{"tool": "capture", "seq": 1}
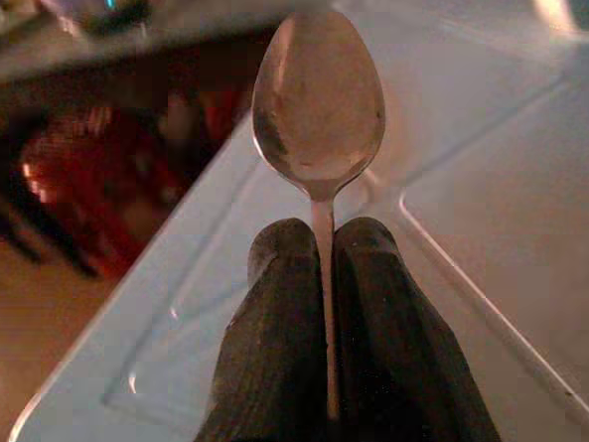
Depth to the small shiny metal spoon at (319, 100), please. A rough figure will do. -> Depth: 12cm.
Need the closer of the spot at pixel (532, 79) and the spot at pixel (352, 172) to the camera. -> Should be the spot at pixel (352, 172).
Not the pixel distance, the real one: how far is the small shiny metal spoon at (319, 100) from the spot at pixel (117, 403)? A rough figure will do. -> Roughly 11cm.
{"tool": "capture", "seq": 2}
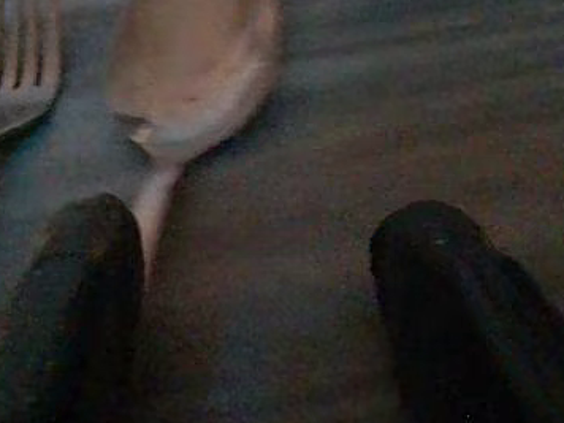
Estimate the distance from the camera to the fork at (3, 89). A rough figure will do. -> Estimated at 15cm.
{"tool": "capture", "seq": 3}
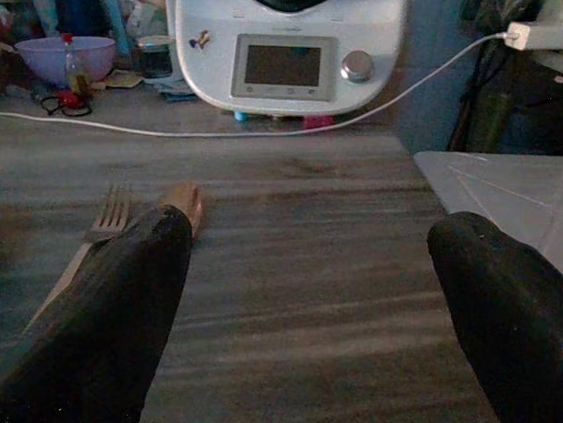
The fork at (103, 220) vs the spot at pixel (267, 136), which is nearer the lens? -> Should be the fork at (103, 220).
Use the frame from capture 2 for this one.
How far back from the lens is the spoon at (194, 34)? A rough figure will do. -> That's 13cm.
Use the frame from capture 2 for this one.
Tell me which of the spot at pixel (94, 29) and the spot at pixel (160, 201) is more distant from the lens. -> The spot at pixel (94, 29) is the more distant one.
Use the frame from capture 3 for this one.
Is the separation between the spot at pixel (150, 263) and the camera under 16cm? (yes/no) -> Yes.
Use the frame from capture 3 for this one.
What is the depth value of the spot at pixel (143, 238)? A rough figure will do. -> Around 8cm.
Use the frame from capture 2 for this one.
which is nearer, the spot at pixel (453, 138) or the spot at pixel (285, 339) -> The spot at pixel (285, 339) is closer.
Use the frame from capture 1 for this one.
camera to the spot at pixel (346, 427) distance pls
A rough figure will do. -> 6cm or so.
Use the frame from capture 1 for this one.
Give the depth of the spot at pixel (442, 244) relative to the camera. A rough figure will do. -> 13cm from the camera.
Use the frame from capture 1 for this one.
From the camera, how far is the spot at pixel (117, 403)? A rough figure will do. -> It's 11cm away.
